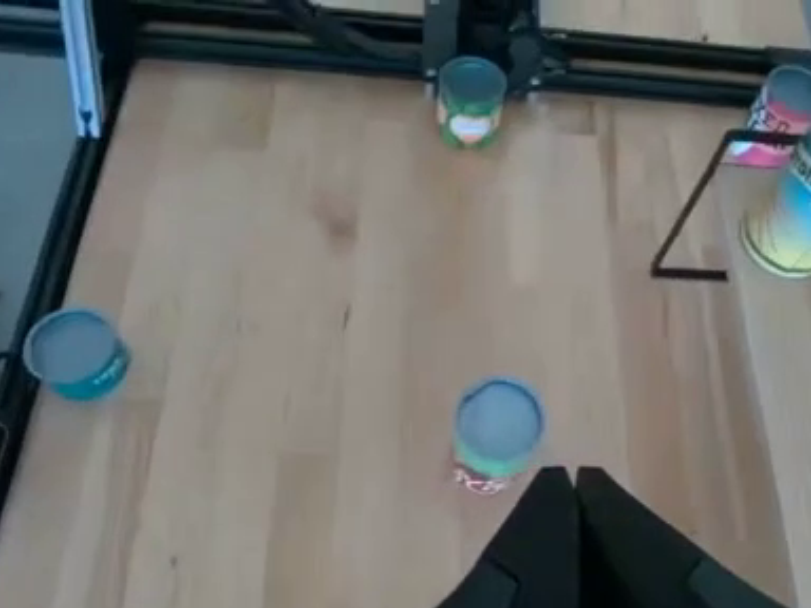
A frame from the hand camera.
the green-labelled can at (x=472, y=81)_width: 0.06 metres
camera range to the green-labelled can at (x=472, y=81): 0.65 metres
